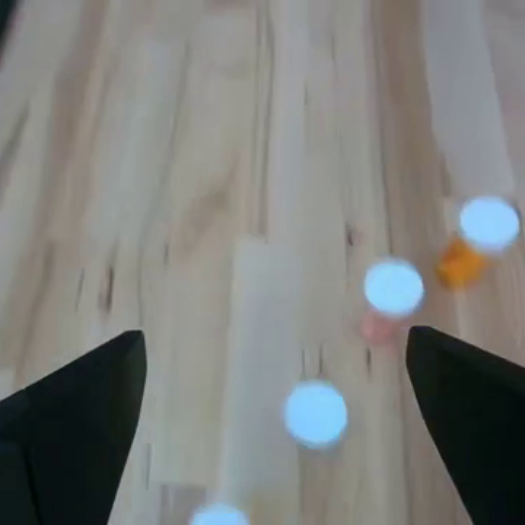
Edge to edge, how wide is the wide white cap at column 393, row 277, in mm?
26mm.
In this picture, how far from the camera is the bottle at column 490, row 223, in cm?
22cm.
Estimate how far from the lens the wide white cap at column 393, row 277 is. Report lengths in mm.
219mm.
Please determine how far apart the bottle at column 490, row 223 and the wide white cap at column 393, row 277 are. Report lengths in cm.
5cm.
